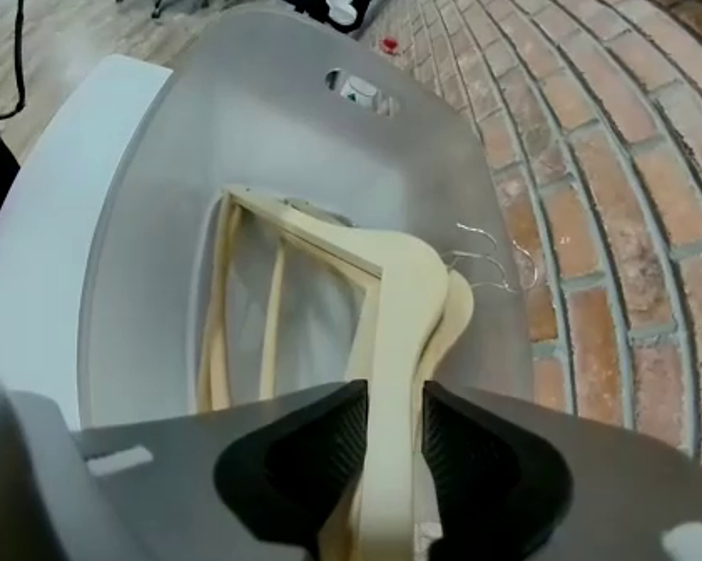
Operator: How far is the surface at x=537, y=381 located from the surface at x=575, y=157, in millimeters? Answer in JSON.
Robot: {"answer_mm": 267}
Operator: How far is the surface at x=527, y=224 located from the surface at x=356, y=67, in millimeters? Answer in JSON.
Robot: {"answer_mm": 258}
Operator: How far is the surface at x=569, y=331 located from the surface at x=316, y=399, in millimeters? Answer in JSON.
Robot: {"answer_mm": 259}
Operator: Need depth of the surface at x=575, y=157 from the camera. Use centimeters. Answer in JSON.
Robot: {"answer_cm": 20.1}
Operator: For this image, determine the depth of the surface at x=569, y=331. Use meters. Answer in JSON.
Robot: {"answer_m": 0.199}
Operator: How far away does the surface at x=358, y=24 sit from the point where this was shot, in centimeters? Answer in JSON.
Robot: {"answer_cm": 110.7}
